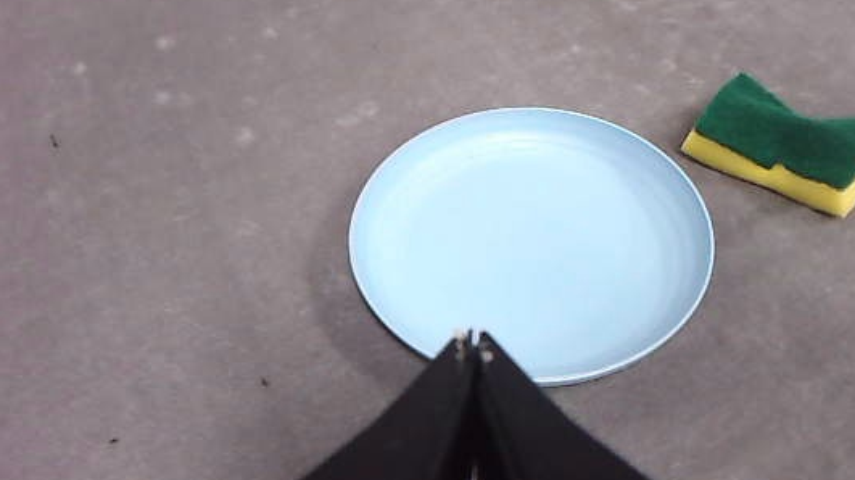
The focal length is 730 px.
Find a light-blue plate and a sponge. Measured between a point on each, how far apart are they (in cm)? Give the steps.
Light-blue plate: pixel (536, 227), depth: about 43.0 cm
Sponge: pixel (747, 136), depth: about 44.4 cm
Gap across the image: about 14.0 cm
Depth gap = 44.4 - 43.0 = 1.4 cm
Straight-line distance = sqrt(gap across the image^2 + depth gap^2) = sqrt(14.0^2 + 1.4^2) = 14.1 cm
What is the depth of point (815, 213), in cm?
43.9
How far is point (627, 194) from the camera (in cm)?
44.4
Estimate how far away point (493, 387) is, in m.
0.106
